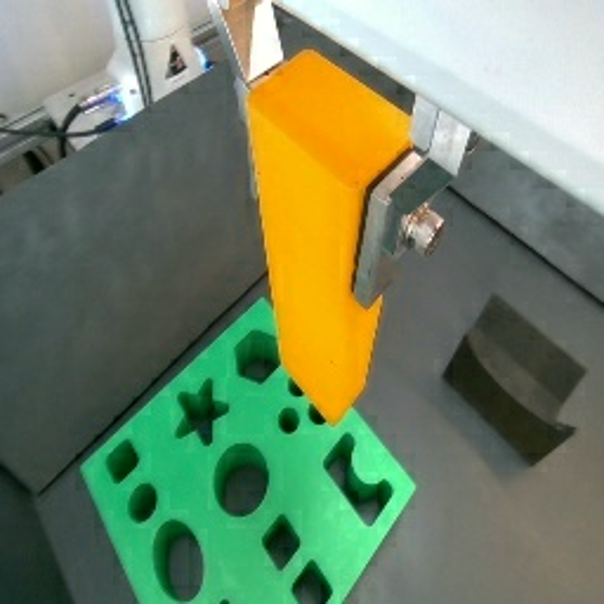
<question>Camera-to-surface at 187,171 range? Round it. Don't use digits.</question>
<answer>forty-five centimetres</answer>
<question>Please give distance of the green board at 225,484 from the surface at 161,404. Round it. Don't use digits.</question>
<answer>nine centimetres</answer>
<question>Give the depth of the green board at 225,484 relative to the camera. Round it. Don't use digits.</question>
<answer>thirty-nine centimetres</answer>
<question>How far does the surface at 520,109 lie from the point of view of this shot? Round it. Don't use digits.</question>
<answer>seven centimetres</answer>
